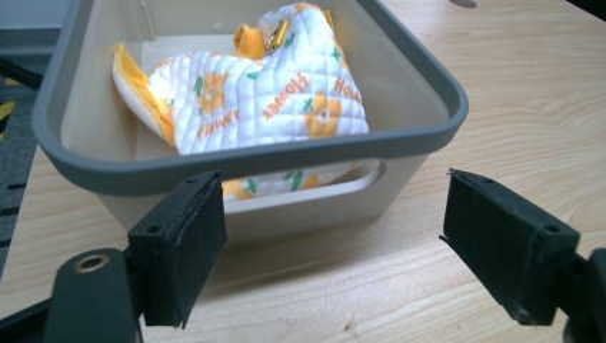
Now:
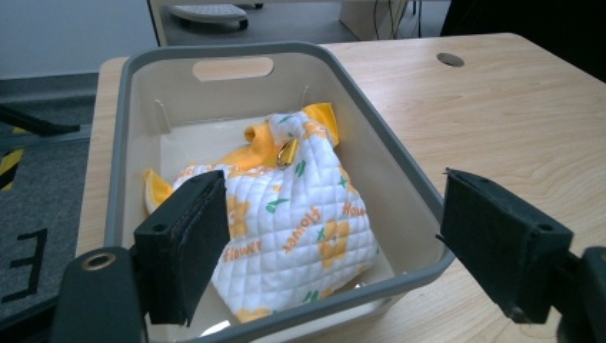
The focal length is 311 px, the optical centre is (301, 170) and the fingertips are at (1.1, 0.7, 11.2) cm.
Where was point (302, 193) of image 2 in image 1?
[289, 59]
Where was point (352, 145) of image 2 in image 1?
[351, 53]
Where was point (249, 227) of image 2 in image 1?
[227, 98]
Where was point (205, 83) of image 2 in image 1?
out of view
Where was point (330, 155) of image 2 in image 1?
[324, 25]
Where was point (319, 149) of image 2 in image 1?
[311, 20]
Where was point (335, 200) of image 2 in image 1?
[326, 72]
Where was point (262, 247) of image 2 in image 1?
[239, 116]
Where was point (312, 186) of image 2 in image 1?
[300, 52]
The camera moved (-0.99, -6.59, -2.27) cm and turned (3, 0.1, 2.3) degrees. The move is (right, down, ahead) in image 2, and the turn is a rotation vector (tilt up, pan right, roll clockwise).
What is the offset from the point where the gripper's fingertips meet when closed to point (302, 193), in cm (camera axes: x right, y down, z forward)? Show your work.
Same point in image 1: (289, 59)
Lens distortion: small
Without the rotation = (289, 59) rotated by (-3, -0.1, -2.3) degrees = (285, 78)
Parallax in y = 78 − 193 = -115 px
Pixels from centre = 78 − 170 = -92 px
Depth = (focal length × move down − pixels from centre × move ahead) ÷ parallax = (311 × (-6.59) − (-92) × (-2.27)) ÷ (-115) = (-2049.49 − 208.84) ÷ (-115) = -2258.33 ÷ (-115) = 19.6 cm
Right of the camera = (x − centre x) × depth ÷ focal length = (302 − 301) × 19.6 ÷ 311 = 0.1 cm
Down from the camera = (y − centre y) × depth ÷ focal length = (193 − 170) × 19.6 ÷ 311 = 1.4 cm
From the fingertips = (right, down, depth) − fingertips = (0.1, 1.4, 19.6) − (1.1, 0.7, 11.2) = (-1.0, 0.7, 8.4) cm
Between the fingers? no
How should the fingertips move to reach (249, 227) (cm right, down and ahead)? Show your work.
Same point in image 1: (227, 98)
Lens distortion: small
Without the rotation = (227, 98) rotated by (-3, -0.1, -2.3) degrees = (225, 118)
Parallax in y = 118 − 227 = -109 px
Pixels from centre = 118 − 170 = -52 px
Depth = (focal length × move down − pixels from centre × move ahead) ÷ parallax = (311 × (-6.59) − (-52) × (-2.27)) ÷ (-109) = (-2049.49 − 118.04) ÷ (-109) = -2167.53 ÷ (-109) = 19.9 cm
Right of the camera = (x − centre x) × depth ÷ focal length = (249 − 301) × 19.9 ÷ 311 = -3.3 cm
Down from the camera = (y − centre y) × depth ÷ focal length = (227 − 170) × 19.9 ÷ 311 = 3.6 cm
From the fingertips = (right, down, depth) − fingertips = (-3.3, 3.6, 19.9) − (1.1, 0.7, 11.2) = (-4.4, 2.9, 8.7) cm
Between the fingers? no
